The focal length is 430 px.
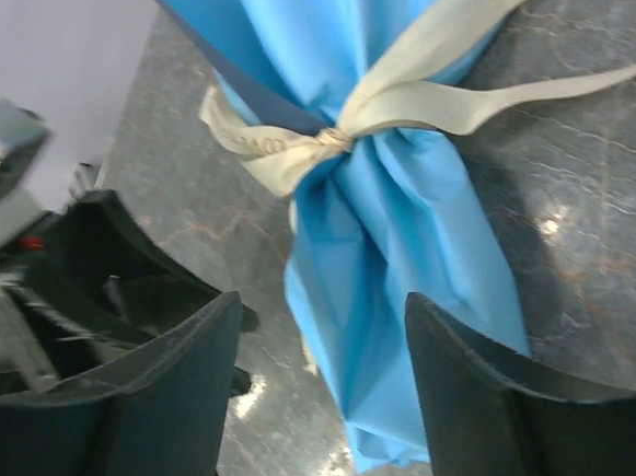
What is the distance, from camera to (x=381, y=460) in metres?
0.194

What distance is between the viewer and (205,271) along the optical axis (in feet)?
1.223

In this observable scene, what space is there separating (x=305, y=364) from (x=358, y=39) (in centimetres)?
19.7

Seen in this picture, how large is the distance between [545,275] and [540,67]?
3.71 inches

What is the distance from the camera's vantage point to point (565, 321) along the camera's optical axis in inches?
6.99

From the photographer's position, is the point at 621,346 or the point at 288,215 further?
the point at 288,215

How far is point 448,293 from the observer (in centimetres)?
16.3

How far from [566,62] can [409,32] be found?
70 millimetres

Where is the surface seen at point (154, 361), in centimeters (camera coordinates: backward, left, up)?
(-8.8, 3.3, -2.5)

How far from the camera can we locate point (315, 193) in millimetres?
219

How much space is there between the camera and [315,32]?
0.215 meters

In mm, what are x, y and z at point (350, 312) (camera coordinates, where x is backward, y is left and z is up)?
(-189, -15, -33)

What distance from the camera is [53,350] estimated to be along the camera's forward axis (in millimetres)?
187

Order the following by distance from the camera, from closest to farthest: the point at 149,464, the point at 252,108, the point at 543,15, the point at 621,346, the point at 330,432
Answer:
the point at 149,464
the point at 621,346
the point at 543,15
the point at 252,108
the point at 330,432

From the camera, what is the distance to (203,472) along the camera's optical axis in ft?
0.325

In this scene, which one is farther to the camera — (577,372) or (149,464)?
(577,372)

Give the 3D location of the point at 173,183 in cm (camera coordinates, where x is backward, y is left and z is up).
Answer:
(-42.1, 14.1, 5.3)

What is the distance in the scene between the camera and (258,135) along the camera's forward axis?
23.3 centimetres

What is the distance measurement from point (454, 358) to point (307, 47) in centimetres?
18.1

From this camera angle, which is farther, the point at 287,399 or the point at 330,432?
the point at 287,399

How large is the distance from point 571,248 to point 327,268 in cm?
10.6

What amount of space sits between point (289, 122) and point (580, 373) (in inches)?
7.03

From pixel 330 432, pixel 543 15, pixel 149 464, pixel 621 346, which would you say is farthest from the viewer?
pixel 330 432
